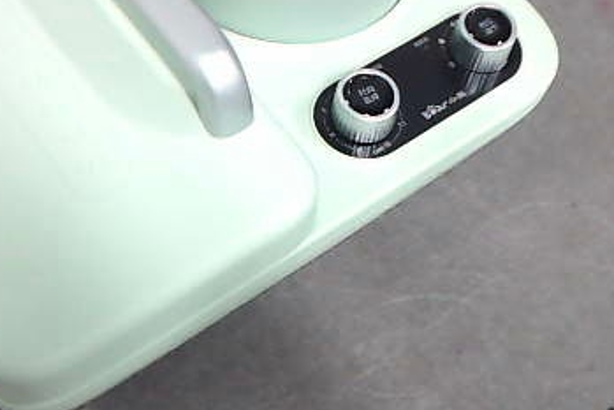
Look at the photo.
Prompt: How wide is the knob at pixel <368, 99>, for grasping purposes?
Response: I'd say 3.2 centimetres.

